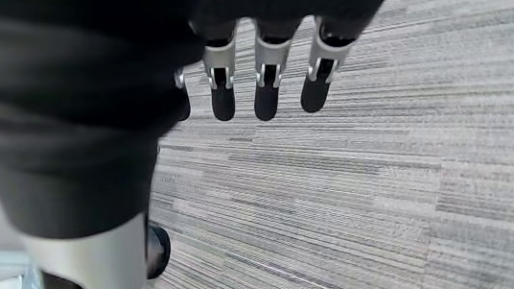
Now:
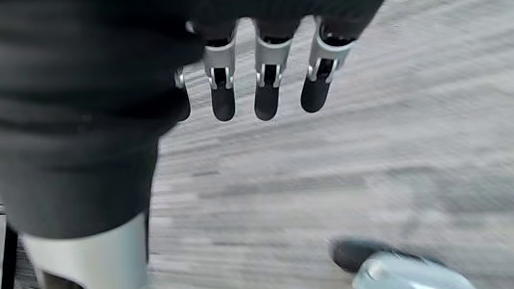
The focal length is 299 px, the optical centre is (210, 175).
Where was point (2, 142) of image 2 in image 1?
on the gripper
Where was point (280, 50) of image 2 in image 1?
on the gripper
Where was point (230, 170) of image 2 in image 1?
[242, 132]
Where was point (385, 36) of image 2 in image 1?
[402, 33]
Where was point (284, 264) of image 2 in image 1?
[267, 217]
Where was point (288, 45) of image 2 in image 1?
on the gripper
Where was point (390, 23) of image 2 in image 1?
[409, 22]
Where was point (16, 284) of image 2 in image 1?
hidden
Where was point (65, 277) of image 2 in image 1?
on the gripper
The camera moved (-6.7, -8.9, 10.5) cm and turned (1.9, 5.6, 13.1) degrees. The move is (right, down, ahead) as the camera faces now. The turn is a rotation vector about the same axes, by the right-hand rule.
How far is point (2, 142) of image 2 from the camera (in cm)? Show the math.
Match in image 1: it moves with the camera, so can't triangulate
Estimated depth: about 5.0 cm
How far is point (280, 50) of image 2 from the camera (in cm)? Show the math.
Match in image 1: it moves with the camera, so can't triangulate
Estimated depth: about 12.6 cm
